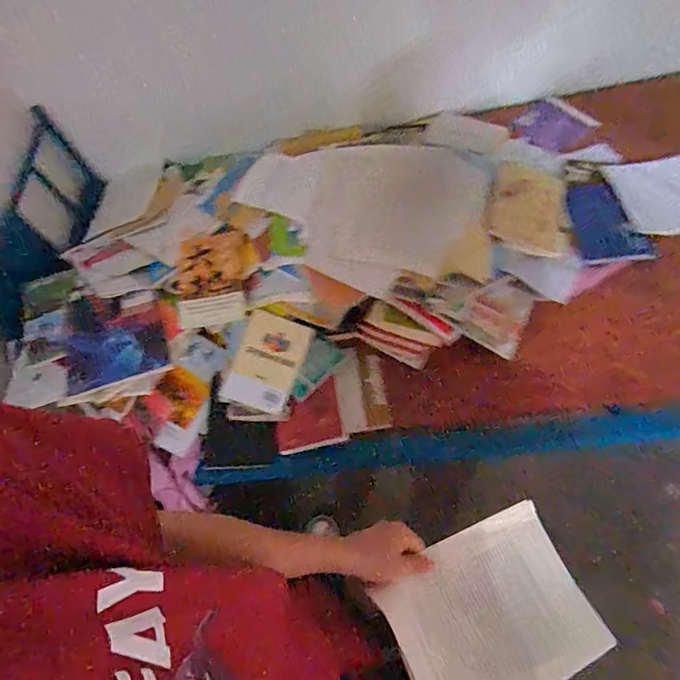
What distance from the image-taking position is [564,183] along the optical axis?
1066 mm

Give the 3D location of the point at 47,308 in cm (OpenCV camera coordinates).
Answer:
(-62.3, -6.8, 103.2)

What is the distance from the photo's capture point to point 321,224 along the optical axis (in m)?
0.988

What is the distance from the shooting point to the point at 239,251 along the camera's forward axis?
1.034m

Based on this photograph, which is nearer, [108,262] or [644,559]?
[644,559]

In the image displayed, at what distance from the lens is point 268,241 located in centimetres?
101.9

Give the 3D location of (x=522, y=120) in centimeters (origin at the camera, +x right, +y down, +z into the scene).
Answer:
(43.3, -52.2, 115.0)

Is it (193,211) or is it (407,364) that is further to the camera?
(193,211)

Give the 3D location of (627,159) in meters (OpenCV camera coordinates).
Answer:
(0.617, -0.388, 1.040)

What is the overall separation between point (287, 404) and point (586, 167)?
84.0cm

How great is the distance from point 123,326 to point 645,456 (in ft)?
3.602

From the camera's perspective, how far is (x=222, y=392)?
105.1 centimetres

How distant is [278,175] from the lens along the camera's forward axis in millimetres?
1028

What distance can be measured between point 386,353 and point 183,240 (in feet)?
1.694

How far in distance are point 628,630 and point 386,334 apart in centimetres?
76.7

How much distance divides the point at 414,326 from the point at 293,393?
0.297 m

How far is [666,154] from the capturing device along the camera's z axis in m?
1.012

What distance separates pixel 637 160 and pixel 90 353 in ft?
4.010

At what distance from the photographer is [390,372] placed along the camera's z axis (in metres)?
1.047

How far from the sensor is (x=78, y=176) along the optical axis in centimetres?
131.8
